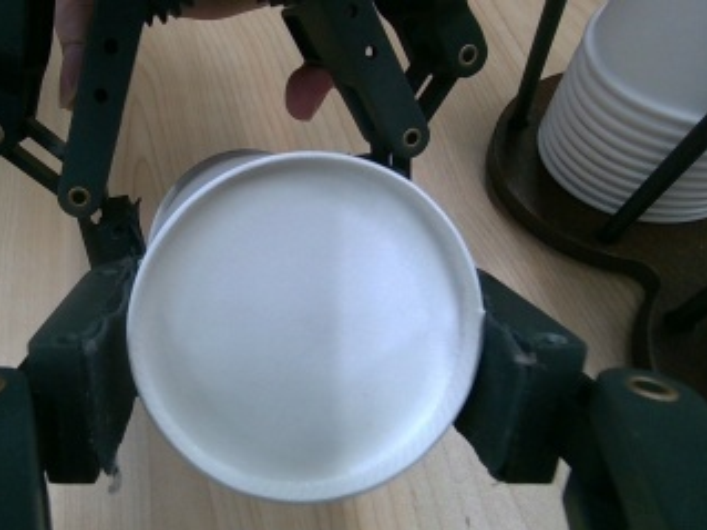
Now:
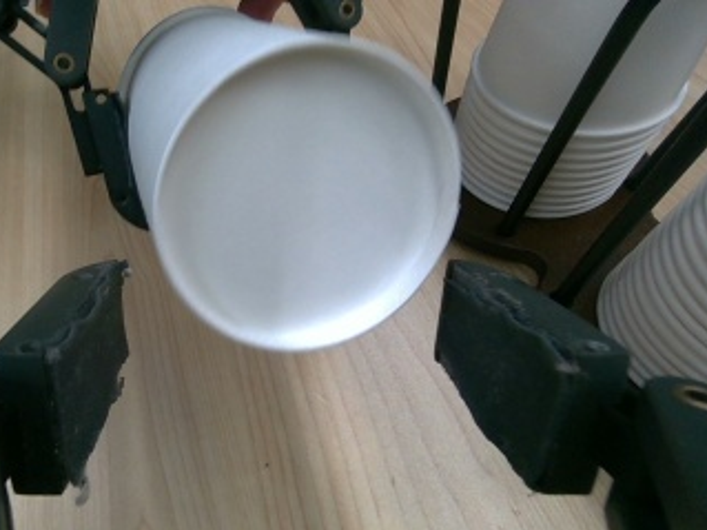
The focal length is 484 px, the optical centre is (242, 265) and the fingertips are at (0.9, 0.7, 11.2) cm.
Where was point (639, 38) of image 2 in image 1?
out of view
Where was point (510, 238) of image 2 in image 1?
[613, 245]
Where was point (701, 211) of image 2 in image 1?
out of view
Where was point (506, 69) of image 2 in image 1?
[628, 44]
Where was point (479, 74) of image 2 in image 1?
[593, 43]
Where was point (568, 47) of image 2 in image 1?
out of view
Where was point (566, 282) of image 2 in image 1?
[692, 302]
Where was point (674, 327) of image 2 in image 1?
out of view
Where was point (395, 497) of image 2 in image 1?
out of view
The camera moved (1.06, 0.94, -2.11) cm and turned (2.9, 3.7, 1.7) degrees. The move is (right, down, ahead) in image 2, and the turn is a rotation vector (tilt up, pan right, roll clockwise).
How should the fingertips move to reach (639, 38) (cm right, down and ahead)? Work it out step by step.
Match in image 1: out of view, so can't triangulate
Depth by eye ≈ 14.7 cm
Right of the camera ≈ 12.2 cm
Down from the camera ≈ -7.0 cm
From the fingertips = (right, down, depth) - fingertips = (12.2, -7.0, 14.7) - (0.9, 0.7, 11.2) = (11.3, -7.7, 3.5) cm
Between the fingers? no
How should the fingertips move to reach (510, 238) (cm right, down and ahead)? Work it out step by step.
Match in image 1: (613, 245)
Lens distortion: small
Corrected for the turn = (613, 245) rotated by (-2.9, -3.7, -1.7) degrees = (565, 260)
Parallax in x = 565 - 510 = 55 px
Pixels from centre = 565 - 242 = 323 px
Depth = (focal length × move right - pixels from centre × move ahead) / parallax = (484 × 1.06 - 323 × (-2.11)) / 55 = (513.04 - (-681.53)) / 55 = 1194.57 / 55 = 21.7 cm
Right of the camera = (x - centre x) × depth / focal length = (510 - 242) × 21.7 / 484 = 12.0 cm
Down from the camera = (y - centre y) × depth / focal length = (238 - 265) × 21.7 / 484 = -1.2 cm
From the fingertips = (right, down, depth) - fingertips = (12.0, -1.2, 21.7) - (0.9, 0.7, 11.2) = (11.1, -1.9, 10.5) cm
Between the fingers? no
